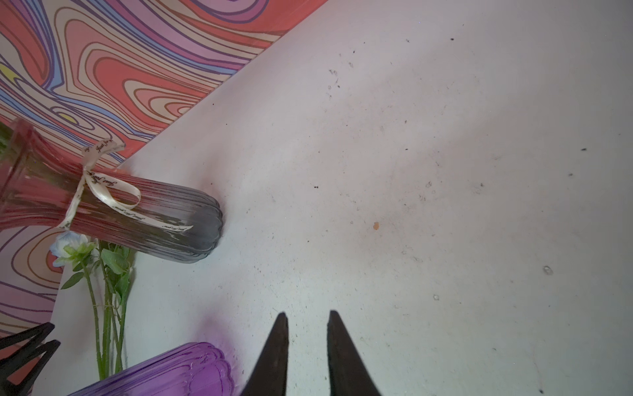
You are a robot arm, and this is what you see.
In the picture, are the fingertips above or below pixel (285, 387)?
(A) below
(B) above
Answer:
B
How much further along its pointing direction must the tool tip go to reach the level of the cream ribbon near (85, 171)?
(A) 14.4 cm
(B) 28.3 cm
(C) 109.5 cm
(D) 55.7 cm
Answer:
A
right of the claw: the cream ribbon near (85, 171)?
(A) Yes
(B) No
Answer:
B
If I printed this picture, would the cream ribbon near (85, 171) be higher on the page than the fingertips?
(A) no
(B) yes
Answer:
B
